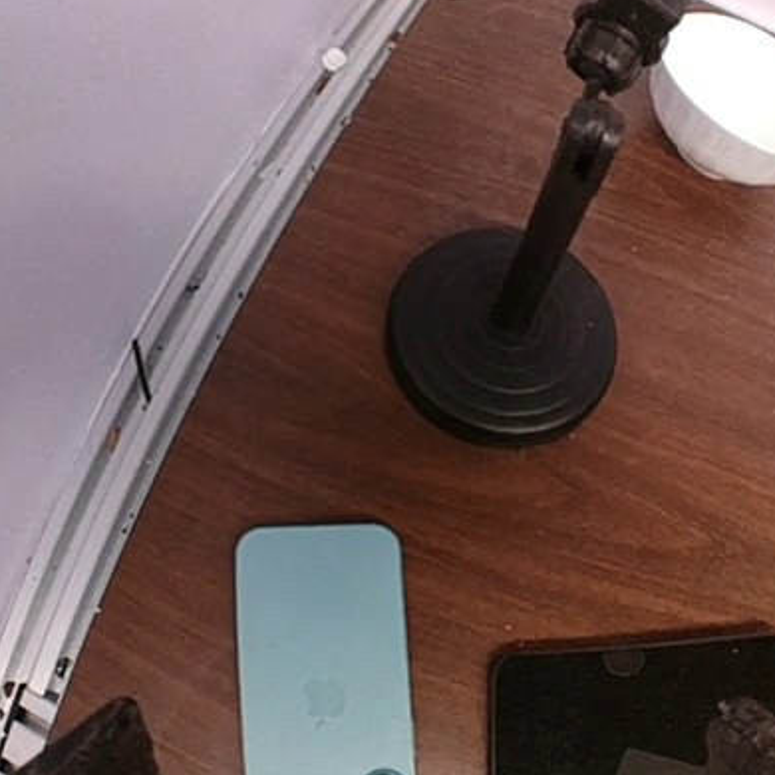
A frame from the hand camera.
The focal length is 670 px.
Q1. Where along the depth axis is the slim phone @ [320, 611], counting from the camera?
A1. The scene depth at the slim phone @ [320, 611] is 26.8 centimetres.

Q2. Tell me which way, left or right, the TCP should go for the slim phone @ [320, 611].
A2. Compared with the jaws, the slim phone @ [320, 611] is off to the left.

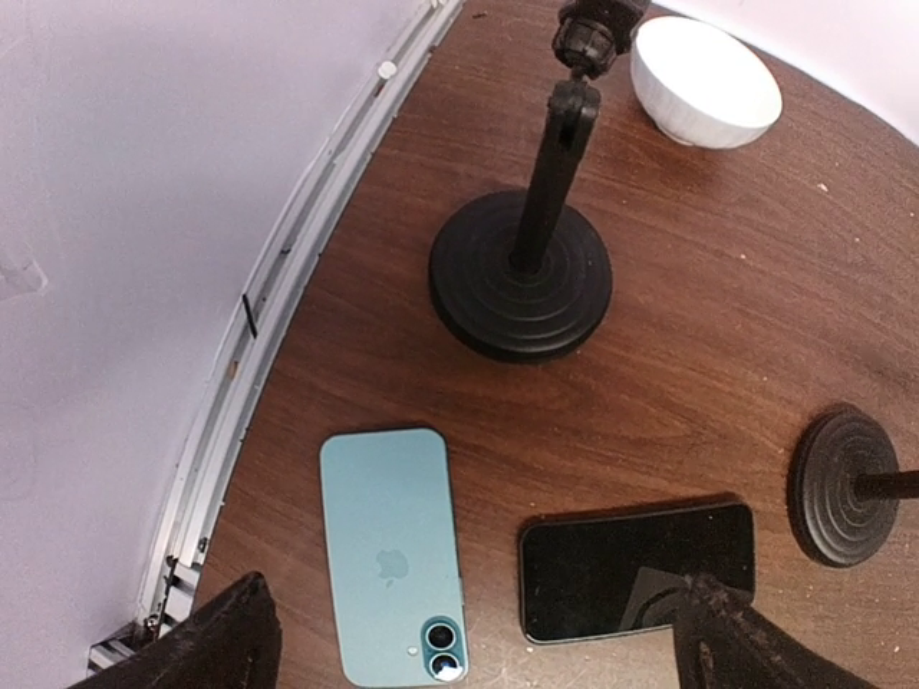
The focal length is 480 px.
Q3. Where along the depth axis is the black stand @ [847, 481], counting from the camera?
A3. The scene depth at the black stand @ [847, 481] is 25.0 centimetres.

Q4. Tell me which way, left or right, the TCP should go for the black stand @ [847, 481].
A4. Compared with the jaws, the black stand @ [847, 481] is off to the right.

